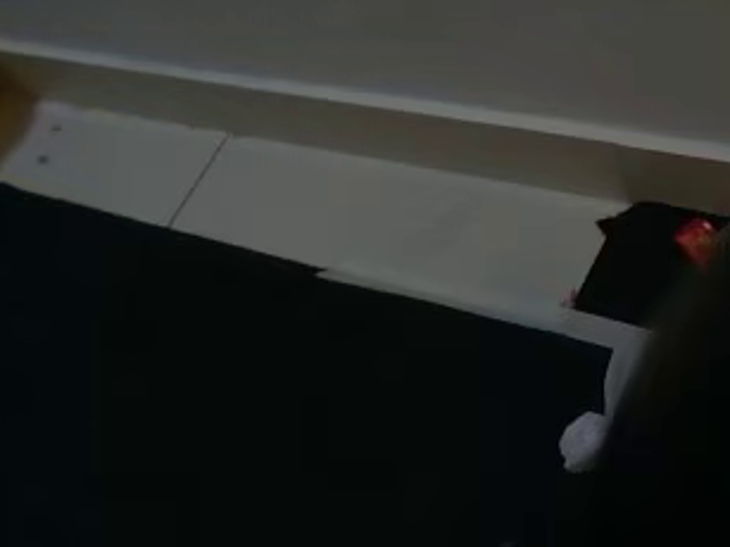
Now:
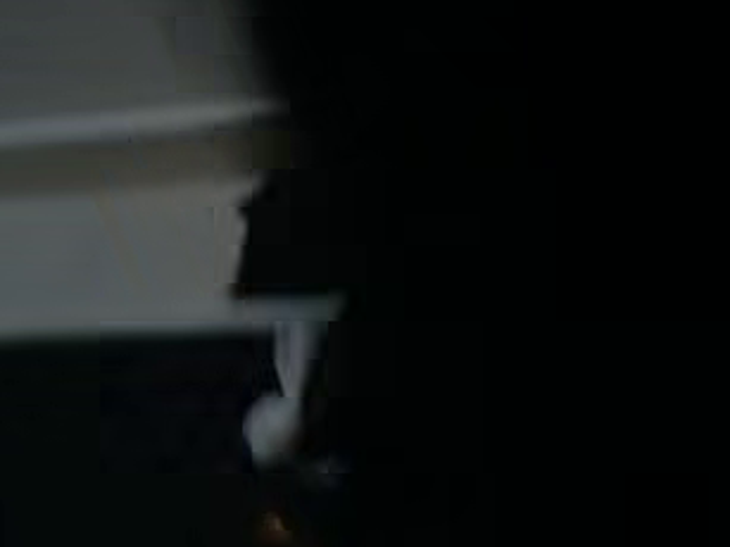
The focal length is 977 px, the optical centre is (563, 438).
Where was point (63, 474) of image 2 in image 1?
[376, 424]
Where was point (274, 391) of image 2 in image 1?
[597, 410]
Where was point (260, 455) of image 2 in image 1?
[571, 469]
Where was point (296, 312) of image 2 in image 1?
[627, 333]
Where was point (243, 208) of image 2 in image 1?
[601, 223]
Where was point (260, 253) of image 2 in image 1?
[606, 270]
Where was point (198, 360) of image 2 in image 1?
[525, 356]
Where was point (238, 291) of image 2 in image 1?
[577, 306]
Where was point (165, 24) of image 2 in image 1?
[606, 49]
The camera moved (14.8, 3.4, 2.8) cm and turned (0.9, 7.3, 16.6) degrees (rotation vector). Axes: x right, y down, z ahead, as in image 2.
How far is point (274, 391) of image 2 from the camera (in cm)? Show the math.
In image 1: (597, 410)
Lens distortion: small
With the camera's turn undone = (597, 410) rotated by (-0.9, -7.3, -16.6) degrees = (467, 434)
Disparity in x = 467 - 274 = 193 px
Pixels from centre = 467 - 563 = -96 px
Depth = (focal length * move right - pixels from centre * move ahead) / disparity = (977 * 14.8 - (-96) * 2.8) / 193 = (14459.6 - (-268.8)) / 193 = 14728.4 / 193 = 76.3 cm
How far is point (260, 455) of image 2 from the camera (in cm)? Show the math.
In image 1: (571, 469)
Lens distortion: small
With the camera's turn undone = (571, 469) rotated by (-0.9, -7.3, -16.6) degrees = (459, 499)
Disparity in x = 459 - 260 = 199 px
Pixels from centre = 459 - 563 = -104 px
Depth = (focal length * move right - pixels from centre * move ahead) / disparity = (977 * 14.8 - (-104) * 2.8) / 199 = (14459.6 - (-291.2)) / 199 = 14750.8 / 199 = 74.1 cm
